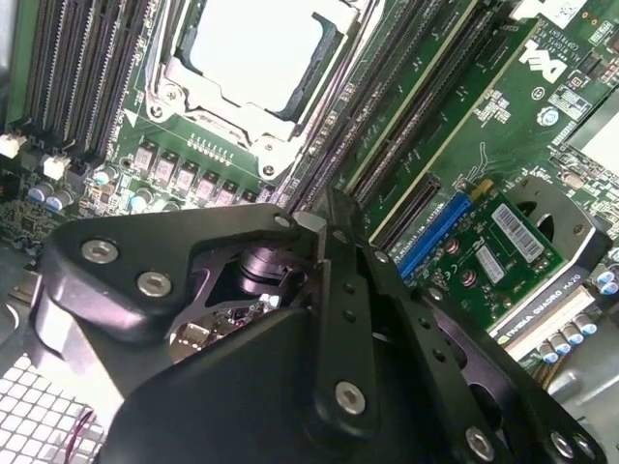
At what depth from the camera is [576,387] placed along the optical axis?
21.7 cm

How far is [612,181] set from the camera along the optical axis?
17.5cm

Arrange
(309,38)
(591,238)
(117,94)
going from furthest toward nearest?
1. (117,94)
2. (309,38)
3. (591,238)

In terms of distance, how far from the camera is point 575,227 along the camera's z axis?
4.80 inches

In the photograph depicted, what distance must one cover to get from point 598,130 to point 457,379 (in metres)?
0.14

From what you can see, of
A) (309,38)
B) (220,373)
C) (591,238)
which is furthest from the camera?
(309,38)

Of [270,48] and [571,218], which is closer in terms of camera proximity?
[571,218]

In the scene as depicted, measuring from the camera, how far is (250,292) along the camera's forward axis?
0.365 ft

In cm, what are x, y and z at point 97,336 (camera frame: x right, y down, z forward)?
(-3.8, 1.9, 6.8)

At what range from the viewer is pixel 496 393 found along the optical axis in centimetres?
9.9

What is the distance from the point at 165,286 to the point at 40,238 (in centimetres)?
18.5

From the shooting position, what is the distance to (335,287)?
0.09 meters

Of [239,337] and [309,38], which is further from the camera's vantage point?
[309,38]

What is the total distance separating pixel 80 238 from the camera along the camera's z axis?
0.07 metres

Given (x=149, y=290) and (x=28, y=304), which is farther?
(x=28, y=304)

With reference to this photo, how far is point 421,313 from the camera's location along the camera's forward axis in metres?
0.10

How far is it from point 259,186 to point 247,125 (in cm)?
3.2

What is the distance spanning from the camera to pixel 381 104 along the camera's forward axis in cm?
16.2

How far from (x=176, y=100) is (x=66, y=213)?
95 millimetres

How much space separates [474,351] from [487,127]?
0.343 feet

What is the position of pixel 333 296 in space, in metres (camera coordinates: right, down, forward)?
(0.006, 0.016, 0.090)

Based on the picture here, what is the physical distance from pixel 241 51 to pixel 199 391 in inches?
5.15

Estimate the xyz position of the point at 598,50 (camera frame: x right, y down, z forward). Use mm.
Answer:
(114, -70, 149)
